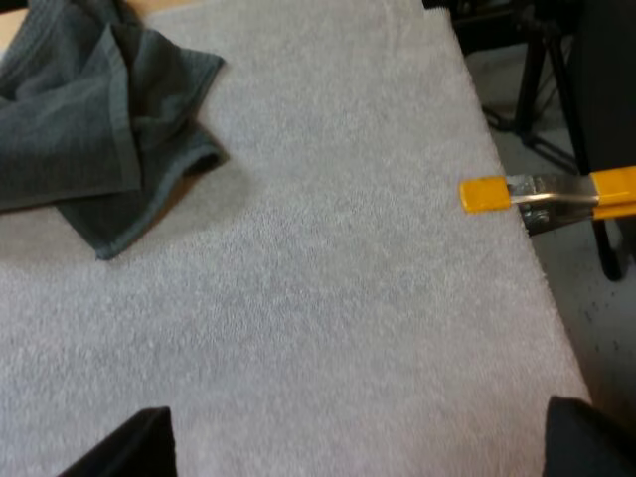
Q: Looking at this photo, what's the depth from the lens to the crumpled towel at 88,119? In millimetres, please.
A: It's roughly 424 millimetres from the lens.
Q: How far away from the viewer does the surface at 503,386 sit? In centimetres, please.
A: That's 37.4 centimetres.
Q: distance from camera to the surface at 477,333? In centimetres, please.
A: 38.7 centimetres.
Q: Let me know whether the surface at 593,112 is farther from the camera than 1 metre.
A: Nope
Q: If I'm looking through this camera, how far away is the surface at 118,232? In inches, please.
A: I'd say 17.0 inches.
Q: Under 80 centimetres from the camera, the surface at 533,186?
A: Yep
